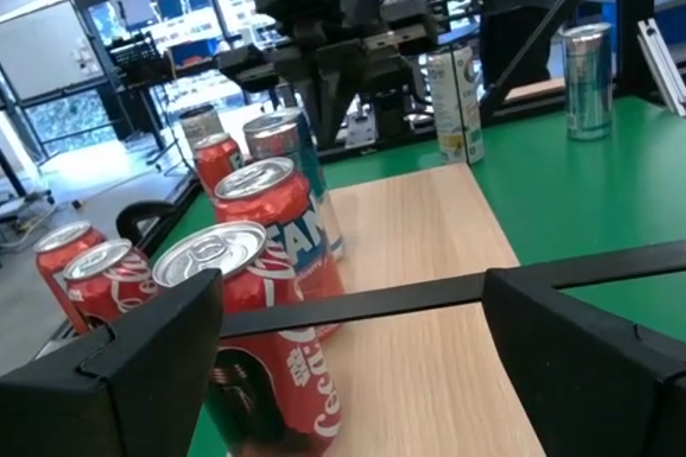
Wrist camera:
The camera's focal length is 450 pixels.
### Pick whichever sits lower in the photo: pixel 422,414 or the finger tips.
In the photo, pixel 422,414 appears lower than the finger tips.

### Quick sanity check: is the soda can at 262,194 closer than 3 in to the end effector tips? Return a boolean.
false

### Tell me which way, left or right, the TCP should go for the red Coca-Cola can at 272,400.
Going by the photo, left.

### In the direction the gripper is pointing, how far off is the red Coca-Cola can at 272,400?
It's 6.9 cm.

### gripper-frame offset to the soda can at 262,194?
The TCP reaches the soda can at 262,194 after a tool-frame translation of 4.0 cm to the left, 2.7 cm down and 15.8 cm forward.

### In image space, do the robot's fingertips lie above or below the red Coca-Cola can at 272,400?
In the photo, the robot's fingertips are above the red Coca-Cola can at 272,400.

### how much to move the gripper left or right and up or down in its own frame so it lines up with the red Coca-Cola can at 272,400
You'd move 2.9 cm to the left and 9.8 cm down.

